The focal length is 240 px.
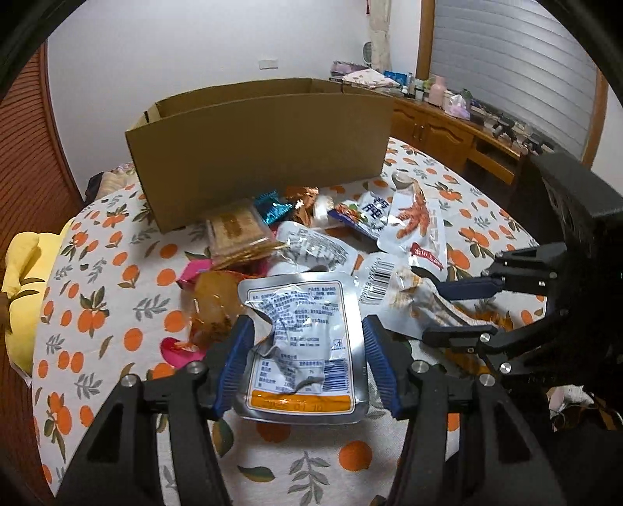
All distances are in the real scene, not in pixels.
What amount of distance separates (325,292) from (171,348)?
98 mm

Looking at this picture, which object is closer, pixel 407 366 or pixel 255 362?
pixel 407 366

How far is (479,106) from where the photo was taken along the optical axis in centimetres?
109.3

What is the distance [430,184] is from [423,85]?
172.2 centimetres

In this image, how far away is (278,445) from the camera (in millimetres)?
108

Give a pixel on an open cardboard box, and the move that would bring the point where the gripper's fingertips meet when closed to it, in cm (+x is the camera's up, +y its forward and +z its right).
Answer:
(257,156), offset (13.7, 9.1, -5.3)

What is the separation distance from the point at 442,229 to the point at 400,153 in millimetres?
243

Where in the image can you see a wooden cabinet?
[448, 132]

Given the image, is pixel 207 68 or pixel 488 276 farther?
pixel 207 68

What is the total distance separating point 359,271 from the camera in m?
0.183

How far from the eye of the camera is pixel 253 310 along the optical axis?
0.114 metres

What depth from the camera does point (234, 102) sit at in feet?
0.554

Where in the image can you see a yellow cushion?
[23,273]

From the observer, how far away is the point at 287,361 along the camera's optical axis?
102 millimetres

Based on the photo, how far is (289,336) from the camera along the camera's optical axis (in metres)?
0.107

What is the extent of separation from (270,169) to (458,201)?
271 mm

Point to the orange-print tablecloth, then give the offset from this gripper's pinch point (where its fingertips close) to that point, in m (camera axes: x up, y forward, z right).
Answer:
[117,311], offset (-0.013, 0.027, -0.171)

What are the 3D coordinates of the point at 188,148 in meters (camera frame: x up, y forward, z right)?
(0.099, 0.180, -0.110)

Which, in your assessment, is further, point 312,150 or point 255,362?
point 312,150

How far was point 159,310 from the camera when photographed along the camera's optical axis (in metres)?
0.164

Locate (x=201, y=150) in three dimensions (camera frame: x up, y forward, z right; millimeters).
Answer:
(99, 188, -100)
